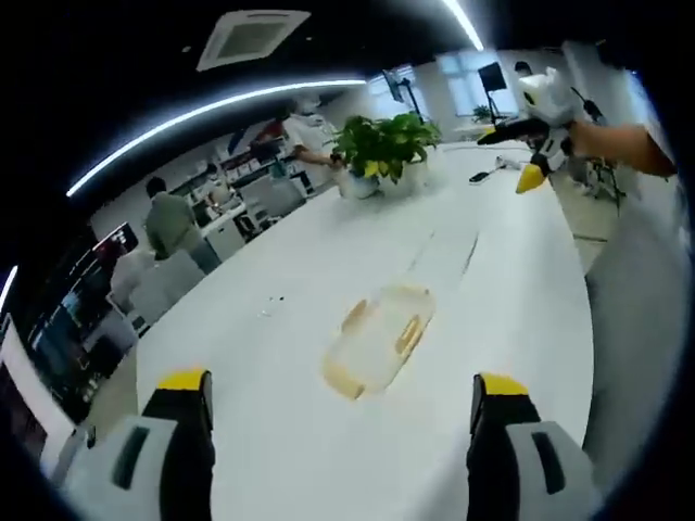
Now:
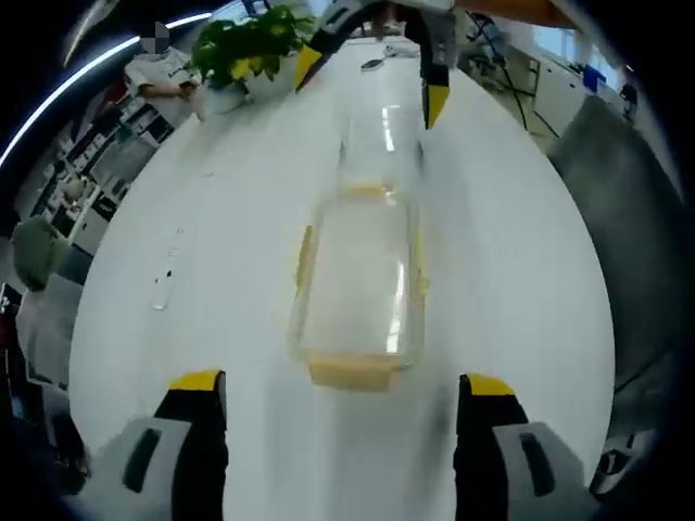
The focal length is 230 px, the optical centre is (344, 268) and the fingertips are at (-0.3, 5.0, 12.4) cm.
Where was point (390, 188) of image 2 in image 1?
[428, 293]
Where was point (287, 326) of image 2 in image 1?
[324, 353]
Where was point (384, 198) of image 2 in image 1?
[422, 297]
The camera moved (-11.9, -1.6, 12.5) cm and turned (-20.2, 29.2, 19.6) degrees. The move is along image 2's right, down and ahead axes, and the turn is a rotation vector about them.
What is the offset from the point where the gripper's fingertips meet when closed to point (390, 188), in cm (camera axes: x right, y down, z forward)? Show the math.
In image 1: (428, 293)
Lens distortion: small
Without the rotation = (428, 293) rotated by (20.2, -29.2, -19.6) degrees = (298, 202)
Shift in x = 298 − 390 = -92 px
Pixels from centre = 298 − 344 = -46 px
Depth = (focal length × move right − pixels from centre × move ahead) ÷ shift = (230 × (-11.9) − (-46) × 12.5) ÷ (-92) = (-2737 − (-575)) ÷ (-92) = -2162 ÷ (-92) = 23.5 cm
Right of the camera ≈ 5.0 cm
Down from the camera ≈ -8.7 cm
Offset = (right, down, depth) − fingertips = (5.0, -8.7, 23.5) − (-0.3, 5.0, 12.4) = (5.3, -13.7, 11.1) cm
Is that point where the fingertips would close? no
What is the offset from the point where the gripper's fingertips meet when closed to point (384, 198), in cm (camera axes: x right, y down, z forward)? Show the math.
In image 1: (422, 297)
Lens distortion: small
Without the rotation = (422, 297) rotated by (20.2, -29.2, -19.6) degrees = (294, 208)
Shift in x = 294 − 384 = -90 px
Pixels from centre = 294 − 344 = -50 px
Depth = (focal length × move right − pixels from centre × move ahead) ÷ shift = (230 × (-11.9) − (-50) × 12.5) ÷ (-90) = (-2737 − (-625)) ÷ (-90) = -2112 ÷ (-90) = 23.5 cm
Right of the camera ≈ 4.3 cm
Down from the camera ≈ -7.6 cm
Offset = (right, down, depth) − fingertips = (4.3, -7.6, 23.5) − (-0.3, 5.0, 12.4) = (4.6, -12.6, 11.1) cm
Is that point where the fingertips would close? no
